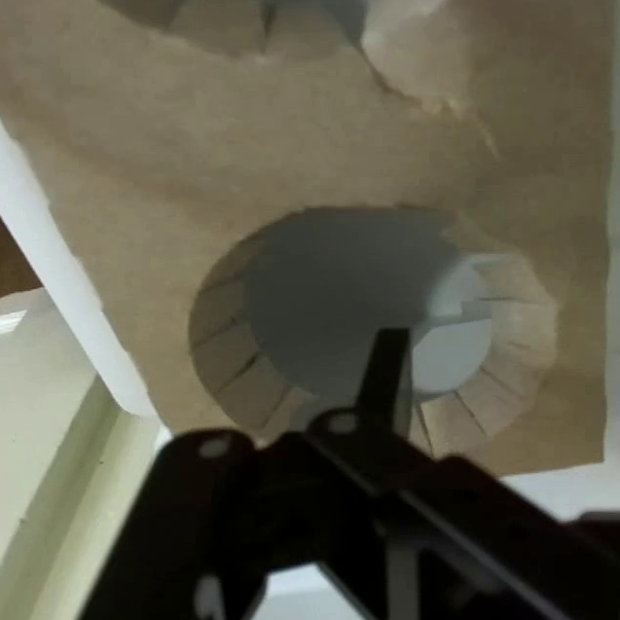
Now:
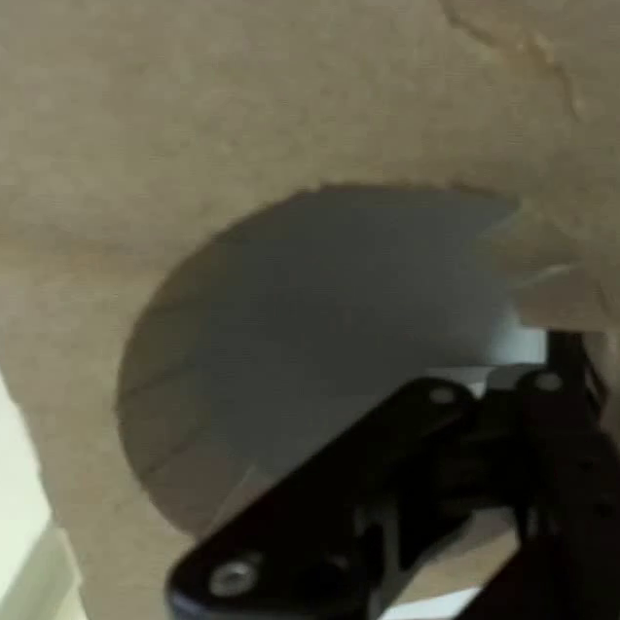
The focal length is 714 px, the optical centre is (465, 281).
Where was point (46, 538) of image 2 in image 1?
[10, 564]
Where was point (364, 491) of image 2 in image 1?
on the gripper
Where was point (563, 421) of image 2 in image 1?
on the gripper
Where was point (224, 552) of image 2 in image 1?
on the gripper
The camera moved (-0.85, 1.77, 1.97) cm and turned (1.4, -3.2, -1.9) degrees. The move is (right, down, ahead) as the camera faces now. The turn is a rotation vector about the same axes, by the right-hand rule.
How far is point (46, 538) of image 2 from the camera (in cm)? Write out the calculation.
In image 1: (10, 564)
Lens distortion: small
Corrected for the turn = (10, 564) rotated by (-1.4, 3.2, 1.9) degrees = (51, 560)
Disparity in y = 560 - 538 = 22 px
Pixels from centre = 560 - 281 = 279 px
Depth = (focal length * move down - pixels from centre * move ahead) / disparity = (714 * 1.77 - 279 * 1.97) / 22 = (1263.78 - 549.63) / 22 = 714.15 / 22 = 32.5 cm
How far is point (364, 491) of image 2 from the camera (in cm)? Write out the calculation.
In image 1: it moves with the camera, so can't triangulate
Depth by eye ≈ 9.7 cm
